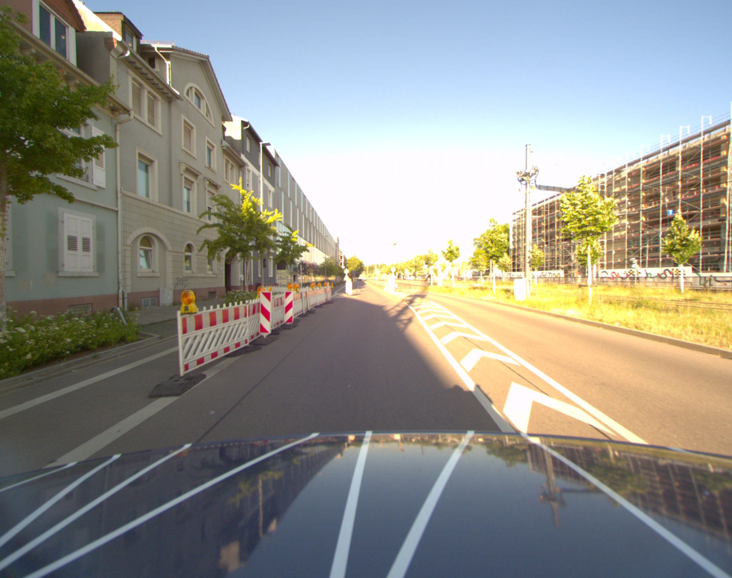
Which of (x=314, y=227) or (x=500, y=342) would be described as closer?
(x=500, y=342)

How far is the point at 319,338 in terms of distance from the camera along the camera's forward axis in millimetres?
8675

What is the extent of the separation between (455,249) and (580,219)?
19.9 m

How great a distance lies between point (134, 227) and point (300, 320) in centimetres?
871

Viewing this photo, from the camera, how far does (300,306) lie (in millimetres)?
12651

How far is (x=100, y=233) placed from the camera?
1170cm

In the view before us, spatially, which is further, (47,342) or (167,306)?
(167,306)

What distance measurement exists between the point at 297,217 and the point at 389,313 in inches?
1547

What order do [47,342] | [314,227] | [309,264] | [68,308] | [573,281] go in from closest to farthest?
[47,342]
[68,308]
[573,281]
[309,264]
[314,227]

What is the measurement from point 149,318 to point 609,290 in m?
36.2

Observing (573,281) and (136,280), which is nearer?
(136,280)

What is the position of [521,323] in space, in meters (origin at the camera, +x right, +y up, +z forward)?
(5.41, -1.18, 10.41)

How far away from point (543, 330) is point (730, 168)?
5394 cm

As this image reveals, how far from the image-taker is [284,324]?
9.68 meters

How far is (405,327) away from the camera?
1006 cm

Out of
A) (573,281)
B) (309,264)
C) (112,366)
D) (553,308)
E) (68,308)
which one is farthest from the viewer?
(309,264)

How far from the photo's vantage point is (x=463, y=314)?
12.9 meters

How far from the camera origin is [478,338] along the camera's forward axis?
808cm

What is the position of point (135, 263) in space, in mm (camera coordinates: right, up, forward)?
(-10426, 1190, 13803)

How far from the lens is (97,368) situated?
6051 mm

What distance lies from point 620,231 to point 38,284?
232ft

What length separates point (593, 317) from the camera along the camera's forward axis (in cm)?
1011

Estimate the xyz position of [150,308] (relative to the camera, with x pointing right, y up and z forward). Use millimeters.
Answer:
(-10383, -937, 14698)
